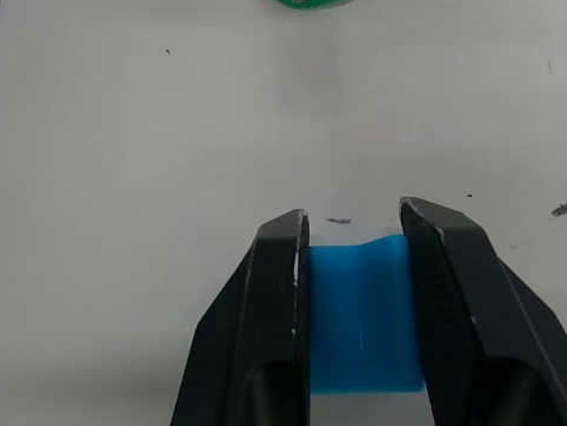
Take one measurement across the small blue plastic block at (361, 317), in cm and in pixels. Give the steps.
Real size ≈ 2.6 cm
Endpoints: (357, 246), (367, 391)
Size in pixels = √((367 - 357)² + (391 - 246)²) = 145 px
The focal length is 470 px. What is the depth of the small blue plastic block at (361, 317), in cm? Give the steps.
Distance from the camera = focal length · real size / size in pixels = 470 · 2.6 / 145 = 8.4 cm
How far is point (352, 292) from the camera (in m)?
0.09
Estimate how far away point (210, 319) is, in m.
0.07
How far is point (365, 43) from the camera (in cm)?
13.3
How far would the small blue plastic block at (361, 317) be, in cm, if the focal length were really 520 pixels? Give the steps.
Distance from the camera = focal length · real size / size in pixels = 520 · 2.6 / 145 = 9.3 cm
